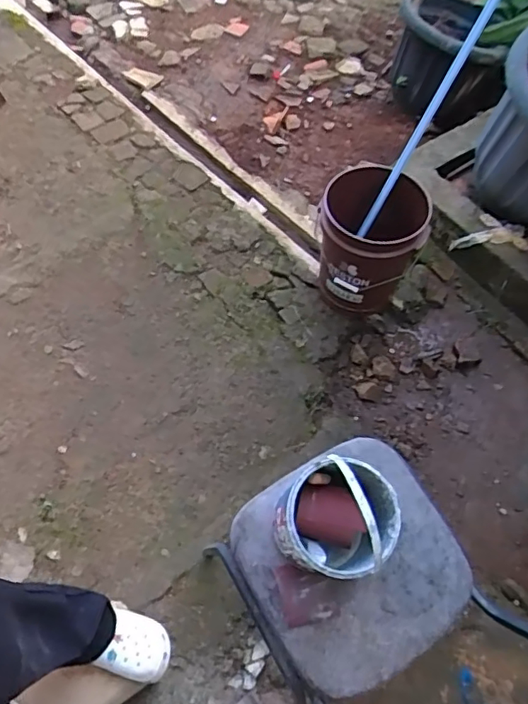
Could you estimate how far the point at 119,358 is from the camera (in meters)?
1.71

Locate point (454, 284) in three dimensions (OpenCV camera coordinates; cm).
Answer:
(63.8, -22.7, 184.2)

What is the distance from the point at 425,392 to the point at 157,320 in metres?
0.87

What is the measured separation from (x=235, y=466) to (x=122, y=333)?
1.849ft

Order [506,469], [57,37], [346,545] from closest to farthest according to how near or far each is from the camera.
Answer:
[346,545]
[506,469]
[57,37]

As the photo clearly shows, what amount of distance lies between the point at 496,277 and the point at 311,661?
131.2 centimetres

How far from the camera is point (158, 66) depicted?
7.758ft

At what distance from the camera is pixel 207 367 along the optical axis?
170.1 cm

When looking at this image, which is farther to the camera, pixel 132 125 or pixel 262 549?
pixel 132 125

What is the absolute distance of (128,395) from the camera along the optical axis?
5.416ft

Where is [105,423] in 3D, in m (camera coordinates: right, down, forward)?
(-0.467, 0.209, 1.612)

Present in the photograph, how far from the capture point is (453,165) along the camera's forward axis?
6.640 feet

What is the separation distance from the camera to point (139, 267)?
1.86m

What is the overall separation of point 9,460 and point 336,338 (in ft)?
3.38

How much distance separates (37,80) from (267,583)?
2.20 metres

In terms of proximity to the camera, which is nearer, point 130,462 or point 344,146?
point 130,462

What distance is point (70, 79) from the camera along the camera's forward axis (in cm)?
226.8

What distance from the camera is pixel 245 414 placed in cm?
160.6

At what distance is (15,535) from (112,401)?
43.7 centimetres

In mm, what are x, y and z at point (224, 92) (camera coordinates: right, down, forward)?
(-177, -1151, 2434)

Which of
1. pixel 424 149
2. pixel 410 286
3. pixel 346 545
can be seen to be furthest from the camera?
pixel 424 149

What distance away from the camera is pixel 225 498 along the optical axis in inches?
59.63

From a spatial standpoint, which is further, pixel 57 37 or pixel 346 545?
pixel 57 37
